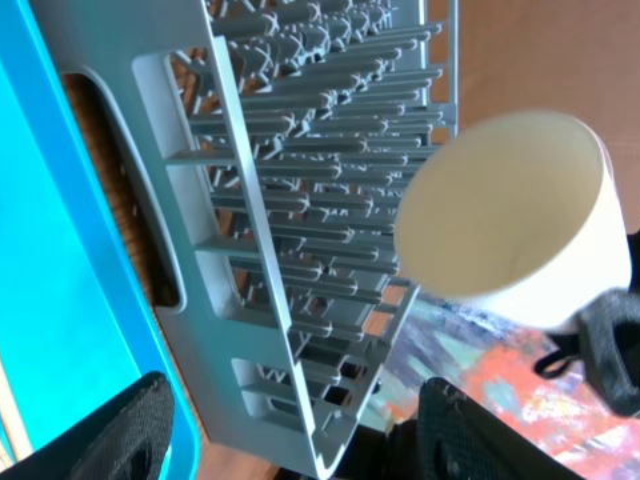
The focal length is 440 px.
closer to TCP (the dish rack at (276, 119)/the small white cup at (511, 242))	small white cup
